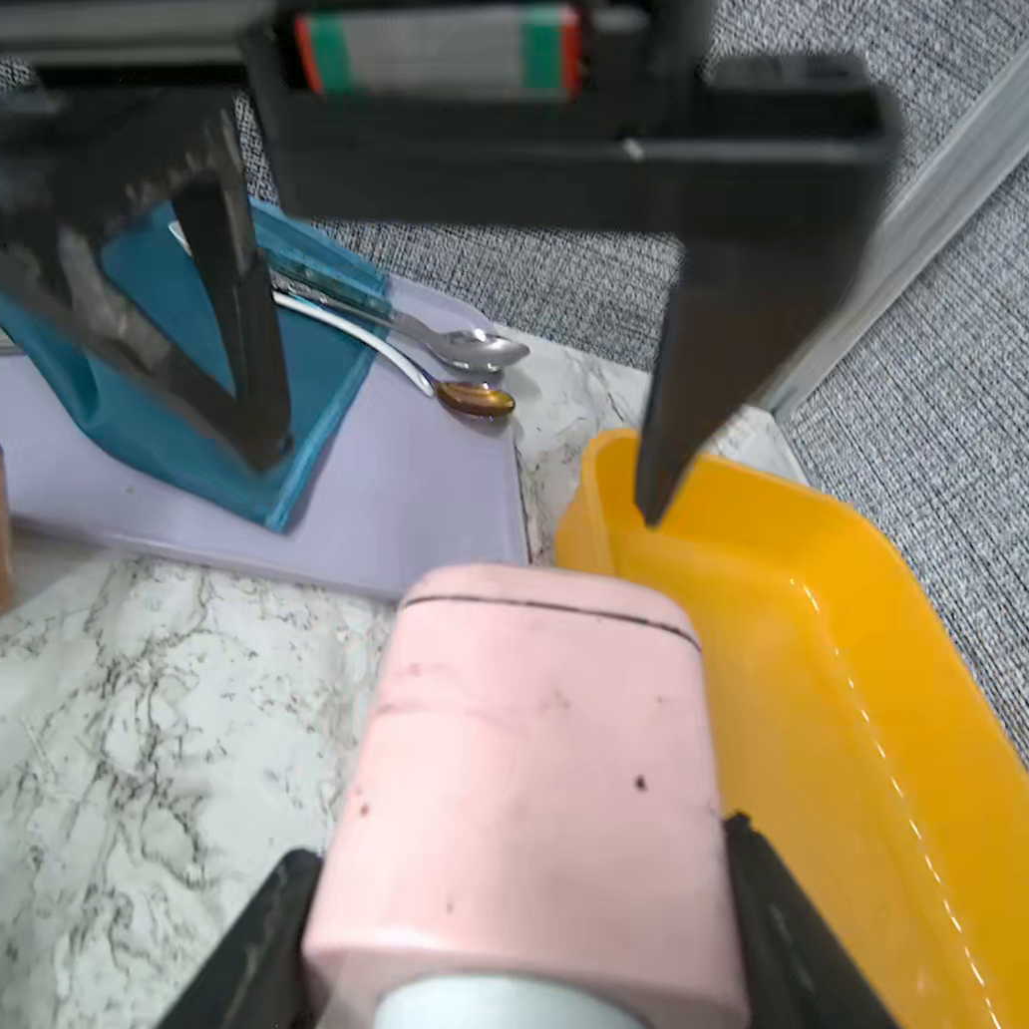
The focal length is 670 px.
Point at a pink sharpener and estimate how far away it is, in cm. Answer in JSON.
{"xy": [517, 943], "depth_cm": 7.2}
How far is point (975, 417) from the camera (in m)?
0.557
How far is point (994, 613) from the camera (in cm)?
51.1
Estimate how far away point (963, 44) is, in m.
0.517
